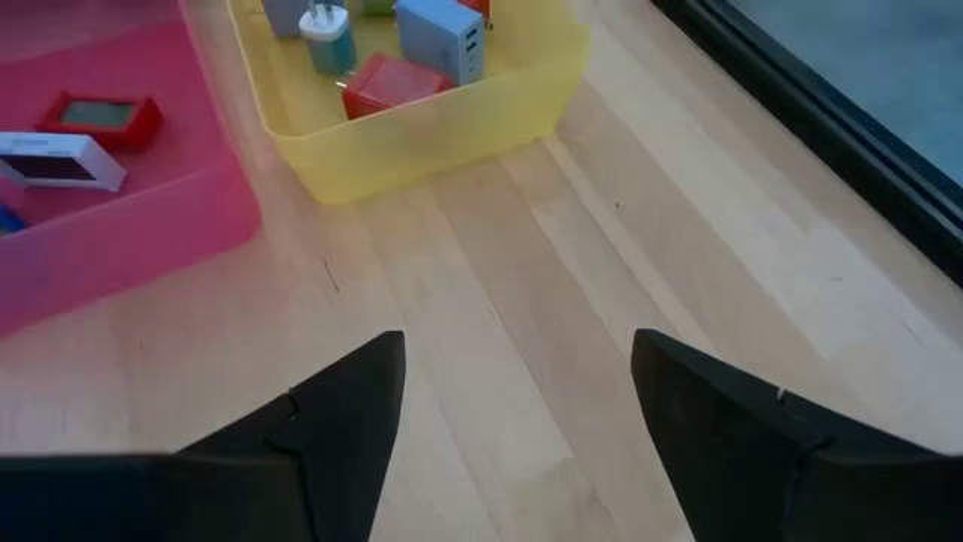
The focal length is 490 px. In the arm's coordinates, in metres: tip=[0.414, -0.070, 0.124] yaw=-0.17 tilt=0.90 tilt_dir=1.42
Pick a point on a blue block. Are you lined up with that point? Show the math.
Blue block: pixel (440, 27)
Where the gripper would land if lowered vertically: (508, 461)
Error right in the image ≈ -0.038 m
Error up in the image ≈ 0.257 m
Image right, in the arm's axes = (cos(yaw), sin(yaw)) = (cos(-0.17), sin(-0.17)) = (0.986, -0.169)
Image up, in the arm's axes = (-sin(yaw), cos(yaw)) = (0.169, 0.986)
Move = error right × image right + error up × image up = -0.038 × (0.986, -0.169) + 0.257 × (0.169, 0.986) = (0.006, 0.260) m
New position = tip + move = (0.414, -0.070) + (0.006, 0.260) = (0.420, 0.190) m
Length of the move = √(0.006² + 0.260²) = 0.260 m
Lined up (within 0.02 m)? 0.260 ≥ 0.02, so no
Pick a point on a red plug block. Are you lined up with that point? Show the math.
Red plug block: pixel (388, 83)
Where the gripper would land if lowered vertically: (508, 461)
Error right in the image ≈ -0.070 m
Error up in the image ≈ 0.221 m
Image right, in the arm's axes = (cos(yaw), sin(yaw)) = (cos(-0.17), sin(-0.17)) = (0.986, -0.169)
Image up, in the arm's axes = (-sin(yaw), cos(yaw)) = (0.169, 0.986)
Move = error right × image right + error up × image up = -0.070 × (0.986, -0.169) + 0.221 × (0.169, 0.986) = (-0.032, 0.230) m
New position = tip + move = (0.414, -0.070) + (-0.032, 0.230) = (0.382, 0.160) m
Length of the move = √((-0.032)² + 0.230²) = 0.232 m
Lined up (within 0.02 m)? 0.232 ≥ 0.02, so no
